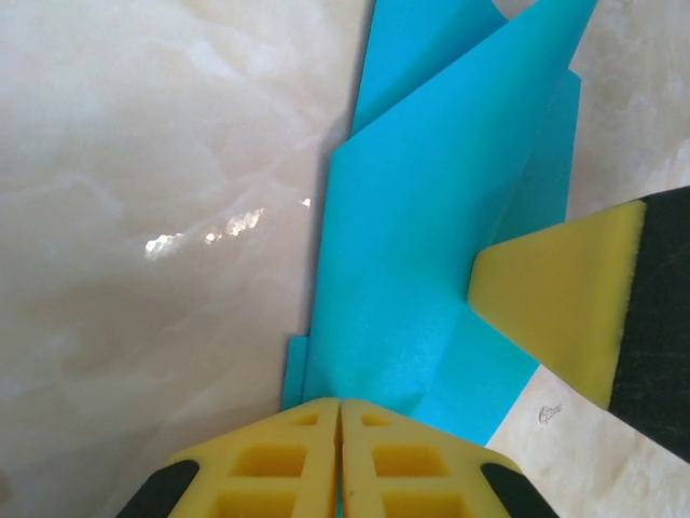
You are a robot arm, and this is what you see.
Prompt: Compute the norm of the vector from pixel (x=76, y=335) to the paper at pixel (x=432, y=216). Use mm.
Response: 77 mm

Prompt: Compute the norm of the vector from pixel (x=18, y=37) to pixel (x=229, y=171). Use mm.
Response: 36 mm

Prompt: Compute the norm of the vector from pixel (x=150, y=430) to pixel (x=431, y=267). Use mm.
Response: 70 mm

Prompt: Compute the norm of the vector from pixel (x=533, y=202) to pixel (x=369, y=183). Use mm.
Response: 65 mm

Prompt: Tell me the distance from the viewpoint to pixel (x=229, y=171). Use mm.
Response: 80 mm

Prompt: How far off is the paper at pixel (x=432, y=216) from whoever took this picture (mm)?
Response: 103 mm

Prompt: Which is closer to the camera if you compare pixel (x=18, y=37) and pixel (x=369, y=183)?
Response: pixel (x=18, y=37)

